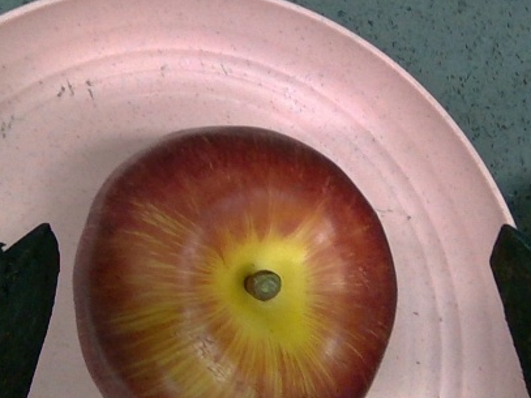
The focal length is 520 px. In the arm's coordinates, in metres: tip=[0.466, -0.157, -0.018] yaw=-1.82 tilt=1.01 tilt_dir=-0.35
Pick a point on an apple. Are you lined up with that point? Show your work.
Apple: at (235, 274)
Going straight down, the gripper lands at: (268, 248)
Error right in the image ≈ -0.007 m
Error up in the image ≈ -0.006 m
Image right, in the arm's axes = (cos(yaw), sin(yaw)) = (cos(-1.82), sin(-1.82)) = (-0.247, -0.969)
Image up, in the arm's axes = (-sin(yaw), cos(yaw)) = (0.969, -0.247)
Move = error right × image right + error up × image up = -0.007 × (-0.247, -0.969) + (-0.006) × (0.969, -0.247) = (-0.004, 0.008) m
Goal = tip + move = (0.466, -0.157) + (-0.004, 0.008) = (0.462, -0.149) m
Distance to move = √((-0.004)² + 0.008²) = 0.009 m
Lined up (within 0.02 m)? 0.009 < 0.02, so yes
